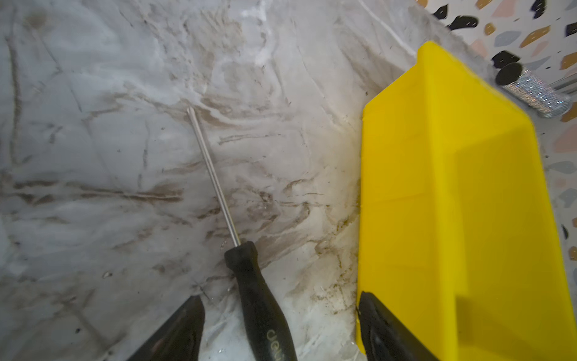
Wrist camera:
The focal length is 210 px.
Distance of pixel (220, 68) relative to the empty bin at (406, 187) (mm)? roughly 166 millimeters
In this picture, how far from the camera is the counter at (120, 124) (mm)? roughly 128 millimeters
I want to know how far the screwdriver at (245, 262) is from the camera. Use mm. roughly 127 millimeters
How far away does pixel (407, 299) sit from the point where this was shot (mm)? roughly 131 millimeters
